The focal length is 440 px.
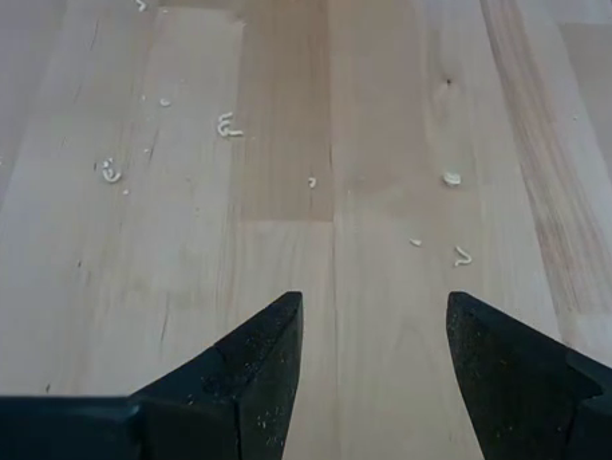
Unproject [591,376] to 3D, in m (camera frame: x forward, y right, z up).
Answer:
(0.062, 0.043, -0.022)

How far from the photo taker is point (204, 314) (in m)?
0.18

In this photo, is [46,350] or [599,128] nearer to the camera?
[46,350]

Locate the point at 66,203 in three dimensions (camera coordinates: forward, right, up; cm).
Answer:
(19.7, -10.5, 1.2)

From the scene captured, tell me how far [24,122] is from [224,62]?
10.0cm

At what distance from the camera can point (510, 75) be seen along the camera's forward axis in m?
0.24

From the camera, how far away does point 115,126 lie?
215 mm

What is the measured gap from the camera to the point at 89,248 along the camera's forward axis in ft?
0.62

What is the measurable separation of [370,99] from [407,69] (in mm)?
33

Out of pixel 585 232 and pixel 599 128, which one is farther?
pixel 599 128

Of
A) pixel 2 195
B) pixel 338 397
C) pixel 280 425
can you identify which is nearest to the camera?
pixel 280 425

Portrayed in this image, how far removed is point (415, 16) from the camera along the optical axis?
0.848 feet

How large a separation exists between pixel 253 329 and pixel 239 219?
0.12 meters

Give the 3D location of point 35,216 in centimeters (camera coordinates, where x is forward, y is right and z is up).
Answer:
(19.4, -11.7, 0.6)

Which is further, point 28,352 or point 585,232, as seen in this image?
point 585,232

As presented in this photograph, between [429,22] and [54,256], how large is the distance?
0.24 metres

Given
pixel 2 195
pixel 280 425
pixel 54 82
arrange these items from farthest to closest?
1. pixel 54 82
2. pixel 2 195
3. pixel 280 425

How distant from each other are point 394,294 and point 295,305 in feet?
0.33

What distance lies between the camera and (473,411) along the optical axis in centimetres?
8.8

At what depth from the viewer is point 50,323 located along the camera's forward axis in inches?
6.91

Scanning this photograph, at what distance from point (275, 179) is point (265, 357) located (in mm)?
144

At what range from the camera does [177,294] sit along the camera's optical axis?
0.18 metres

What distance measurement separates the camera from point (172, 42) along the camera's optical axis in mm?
239
